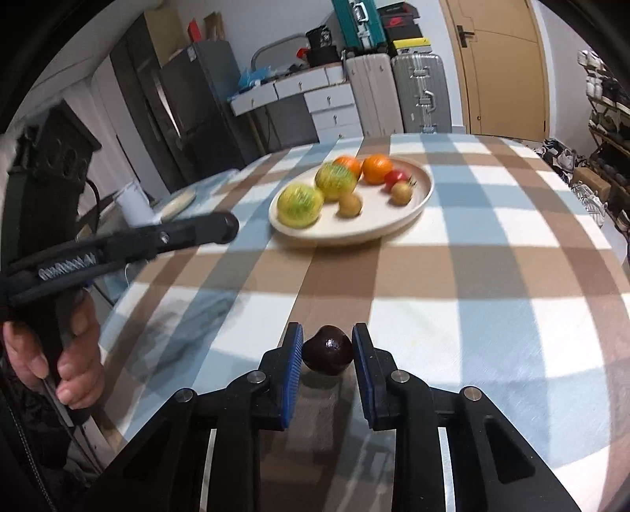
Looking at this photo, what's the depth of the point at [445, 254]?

19.8 cm

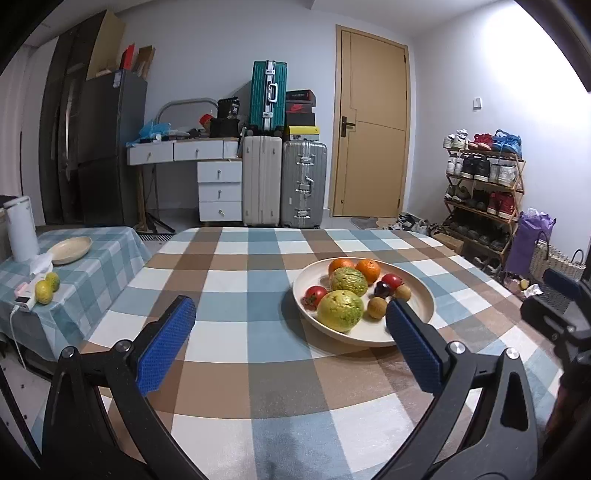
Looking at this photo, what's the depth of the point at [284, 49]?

173.1 cm

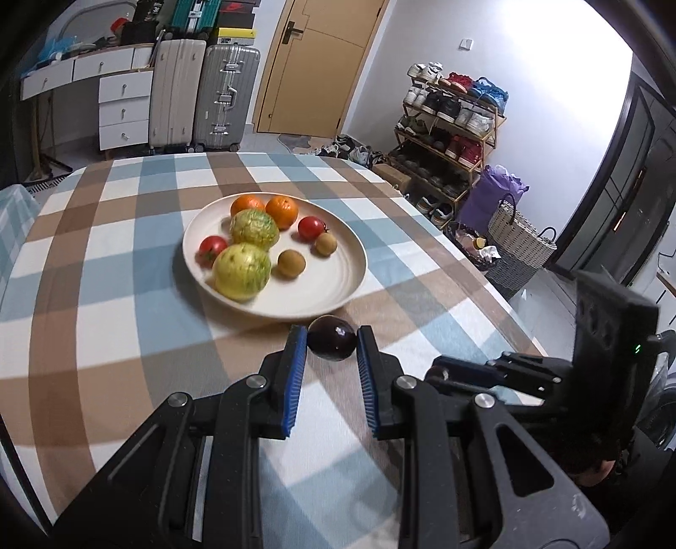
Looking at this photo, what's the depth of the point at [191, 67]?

103.3 cm

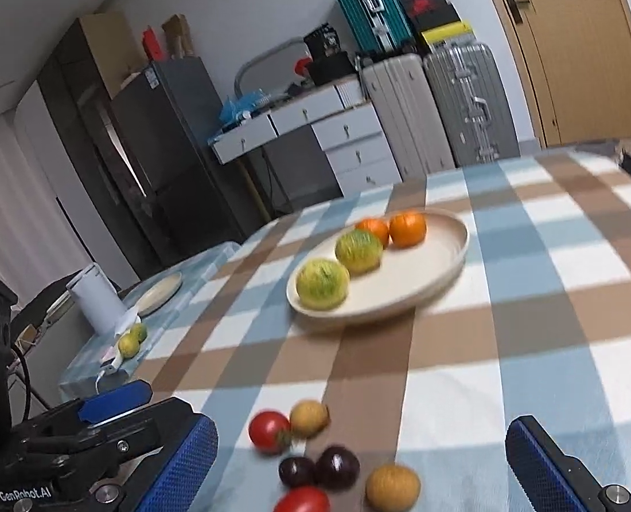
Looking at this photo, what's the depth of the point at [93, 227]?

277.4 cm

